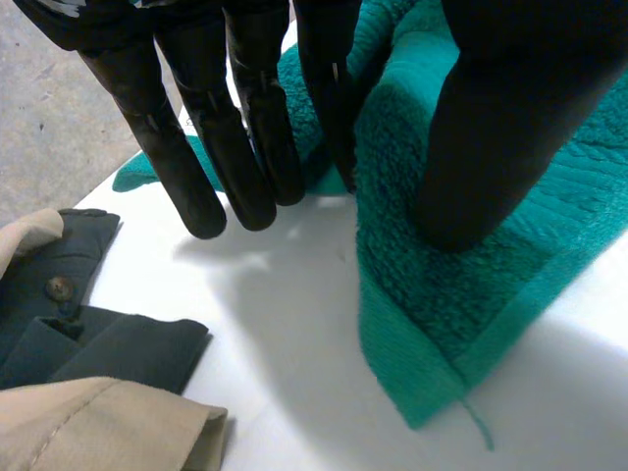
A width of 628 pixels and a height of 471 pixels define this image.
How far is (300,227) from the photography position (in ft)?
0.599

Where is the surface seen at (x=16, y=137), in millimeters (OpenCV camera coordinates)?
(-387, -131, 495)

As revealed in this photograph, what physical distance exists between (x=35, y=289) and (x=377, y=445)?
21.5 centimetres

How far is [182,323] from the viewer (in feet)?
0.511

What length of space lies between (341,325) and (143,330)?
8.2 centimetres

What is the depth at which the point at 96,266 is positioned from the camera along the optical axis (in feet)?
0.940

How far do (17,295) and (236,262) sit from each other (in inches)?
5.12

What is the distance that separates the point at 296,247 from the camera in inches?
6.85

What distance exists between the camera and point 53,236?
25.1cm

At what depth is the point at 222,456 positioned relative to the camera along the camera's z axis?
0.120 meters

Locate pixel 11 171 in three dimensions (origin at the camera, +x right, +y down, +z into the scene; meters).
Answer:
(-0.399, -0.089, 0.501)

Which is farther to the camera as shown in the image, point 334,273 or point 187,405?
point 334,273

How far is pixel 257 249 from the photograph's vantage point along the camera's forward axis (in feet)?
0.623

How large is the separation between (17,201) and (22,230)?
36.7 centimetres

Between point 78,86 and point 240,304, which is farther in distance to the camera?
point 78,86

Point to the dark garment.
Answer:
(78,334)

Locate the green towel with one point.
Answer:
(442, 294)

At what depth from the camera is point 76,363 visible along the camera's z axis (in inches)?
5.83

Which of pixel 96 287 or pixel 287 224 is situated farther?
pixel 96 287
